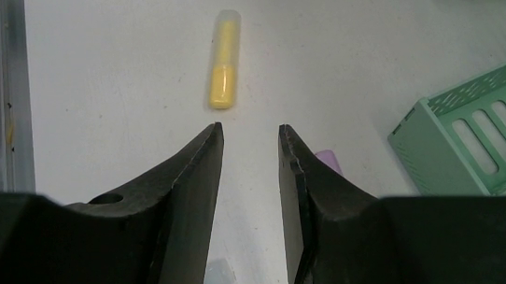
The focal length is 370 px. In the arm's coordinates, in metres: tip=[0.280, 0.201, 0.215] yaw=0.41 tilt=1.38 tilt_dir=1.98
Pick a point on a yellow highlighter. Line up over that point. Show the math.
Yellow highlighter: pixel (224, 73)
Going straight down, the gripper lands at: (257, 216)
Gap right in the picture: about -0.035 m
Gap up in the picture: about 0.134 m
Picture right, in the arm's axes = (cos(yaw), sin(yaw)) = (cos(0.41), sin(0.41)) = (0.917, 0.399)
Picture up, in the arm's axes = (-sin(yaw), cos(yaw)) = (-0.399, 0.917)
Move = gap right * picture right + gap up * picture up = -0.035 * (0.917, 0.399) + 0.134 * (-0.399, 0.917) = (-0.086, 0.109) m
New position = tip + move = (0.280, 0.201) + (-0.086, 0.109) = (0.194, 0.310) m
Length of the move = sqrt((-0.086)^2 + 0.109^2) = 0.139 m
Lined up before moving (within 0.02 m)? 0.139 >= 0.02, so no
